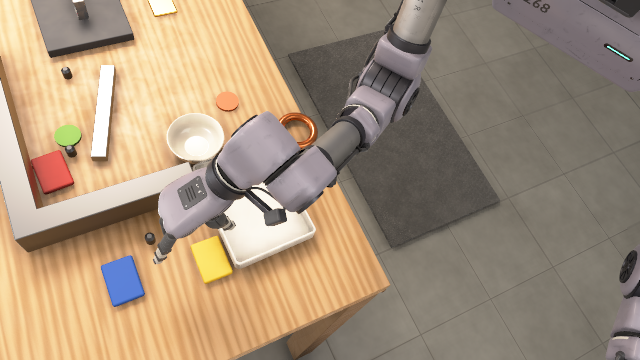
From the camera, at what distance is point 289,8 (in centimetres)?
221.8

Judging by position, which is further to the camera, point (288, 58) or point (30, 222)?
point (288, 58)

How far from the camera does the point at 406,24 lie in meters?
0.766

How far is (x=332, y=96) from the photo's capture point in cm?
202.5

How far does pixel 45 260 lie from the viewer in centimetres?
80.4

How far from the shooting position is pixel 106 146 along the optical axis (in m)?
0.890

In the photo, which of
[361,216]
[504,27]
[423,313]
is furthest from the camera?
[504,27]

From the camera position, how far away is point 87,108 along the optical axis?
0.936 metres

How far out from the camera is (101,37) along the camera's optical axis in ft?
3.238

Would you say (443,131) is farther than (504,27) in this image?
No

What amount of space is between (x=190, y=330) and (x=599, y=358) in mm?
1561

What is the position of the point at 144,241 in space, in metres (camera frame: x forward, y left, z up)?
(0.845, 0.293, -0.103)

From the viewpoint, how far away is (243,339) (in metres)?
0.805

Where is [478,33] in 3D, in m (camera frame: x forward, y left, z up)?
(2.362, -0.740, 0.684)

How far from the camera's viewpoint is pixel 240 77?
1.029m

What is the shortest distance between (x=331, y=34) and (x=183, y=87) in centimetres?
132.1

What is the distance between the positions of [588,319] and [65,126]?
178.4 centimetres

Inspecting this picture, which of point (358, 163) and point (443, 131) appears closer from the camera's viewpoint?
point (358, 163)

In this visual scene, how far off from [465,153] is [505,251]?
1.350 feet

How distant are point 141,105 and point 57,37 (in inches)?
8.29

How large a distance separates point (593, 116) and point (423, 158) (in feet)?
2.918

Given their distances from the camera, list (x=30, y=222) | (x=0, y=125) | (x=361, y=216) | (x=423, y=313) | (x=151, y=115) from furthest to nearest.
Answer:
(x=361, y=216) → (x=423, y=313) → (x=151, y=115) → (x=0, y=125) → (x=30, y=222)

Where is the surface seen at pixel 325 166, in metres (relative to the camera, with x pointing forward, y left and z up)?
(0.657, -0.007, 0.018)
